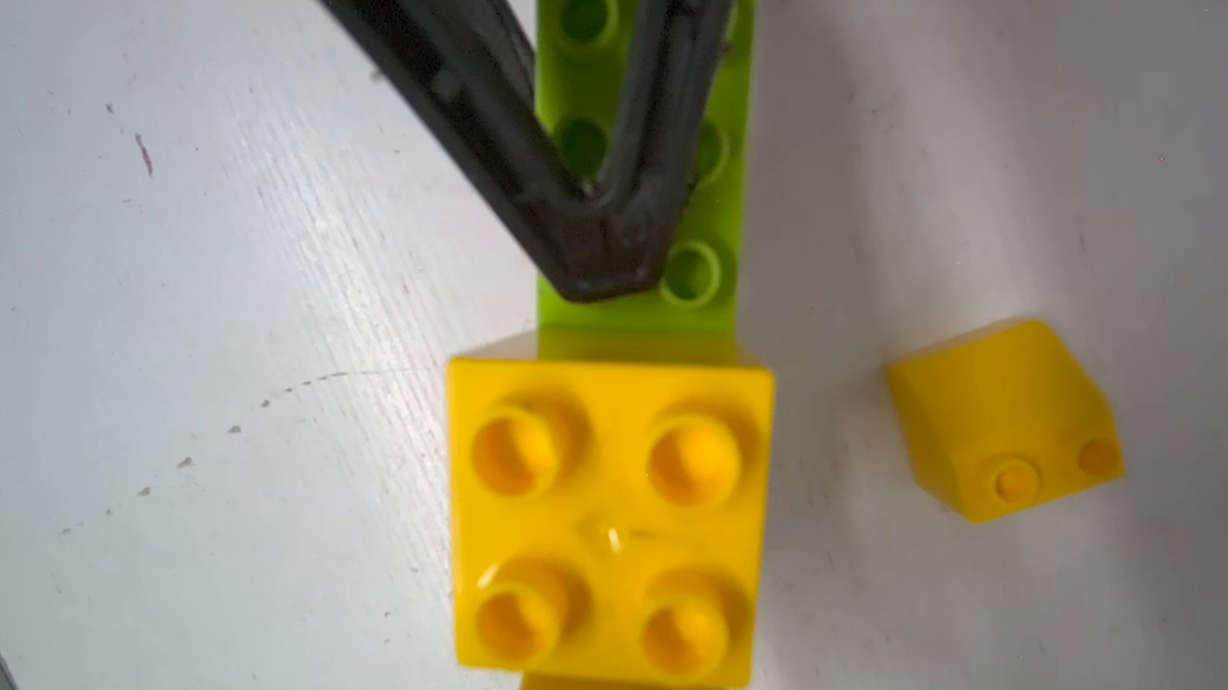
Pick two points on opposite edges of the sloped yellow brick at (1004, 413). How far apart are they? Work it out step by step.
Physical span ≈ 4.0 cm
Opposite edges: (978, 332), (1034, 506)
Apparent span = √((1034 − 978)² + (506 − 332)²) = 183 px
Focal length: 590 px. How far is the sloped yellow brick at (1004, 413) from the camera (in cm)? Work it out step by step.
Depth = focal length × physical span ÷ apparent span = 590 × 4.0 ÷ 183 = 12.9 cm
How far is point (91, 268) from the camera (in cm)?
16.0
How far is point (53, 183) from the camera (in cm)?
15.7
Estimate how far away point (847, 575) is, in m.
0.157
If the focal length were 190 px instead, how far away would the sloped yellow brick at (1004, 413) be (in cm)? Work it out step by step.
Depth = focal length × physical span ÷ apparent span = 190 × 4.0 ÷ 183 = 4.2 cm
